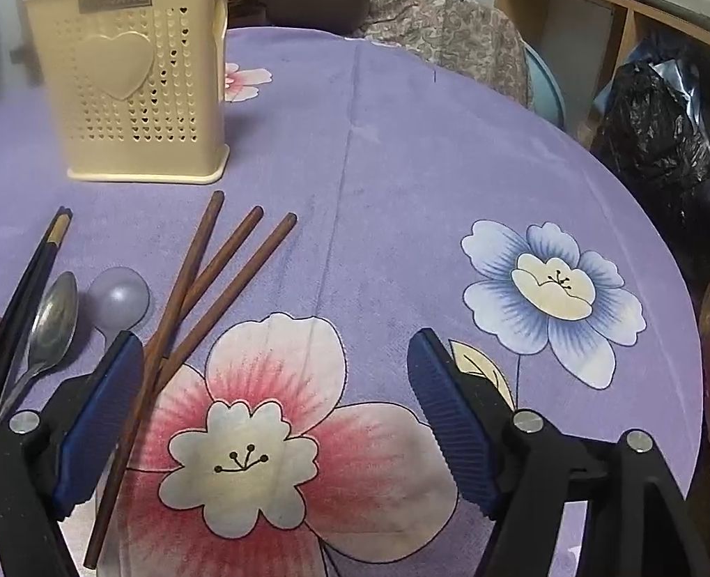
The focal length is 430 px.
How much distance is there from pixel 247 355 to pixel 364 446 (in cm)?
7.1

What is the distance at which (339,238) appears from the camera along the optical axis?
0.891 feet

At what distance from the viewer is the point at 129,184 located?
284mm

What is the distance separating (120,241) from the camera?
241 millimetres

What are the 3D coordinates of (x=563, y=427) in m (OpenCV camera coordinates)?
(0.107, 0.072, 0.191)

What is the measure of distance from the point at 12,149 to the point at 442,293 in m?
0.40

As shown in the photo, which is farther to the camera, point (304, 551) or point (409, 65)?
point (409, 65)

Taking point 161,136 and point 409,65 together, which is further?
point 409,65

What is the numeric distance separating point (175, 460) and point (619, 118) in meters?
0.76

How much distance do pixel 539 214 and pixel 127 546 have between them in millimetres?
340

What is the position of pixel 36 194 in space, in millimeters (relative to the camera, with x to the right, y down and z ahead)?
(-244, -66, 259)

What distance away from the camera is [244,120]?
37.6cm

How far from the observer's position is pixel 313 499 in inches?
6.19

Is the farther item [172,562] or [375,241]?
[375,241]

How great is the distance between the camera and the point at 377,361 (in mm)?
210

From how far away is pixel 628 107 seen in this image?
1.829ft

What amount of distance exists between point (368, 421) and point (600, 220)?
273mm

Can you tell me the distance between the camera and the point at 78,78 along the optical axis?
0.22 m

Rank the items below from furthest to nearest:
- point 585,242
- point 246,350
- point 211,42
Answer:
1. point 585,242
2. point 211,42
3. point 246,350

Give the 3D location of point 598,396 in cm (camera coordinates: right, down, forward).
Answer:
(13.6, 6.3, 20.6)

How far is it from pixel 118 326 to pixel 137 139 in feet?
0.49

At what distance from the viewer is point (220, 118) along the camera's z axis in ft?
0.94

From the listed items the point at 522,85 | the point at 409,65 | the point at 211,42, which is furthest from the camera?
the point at 522,85
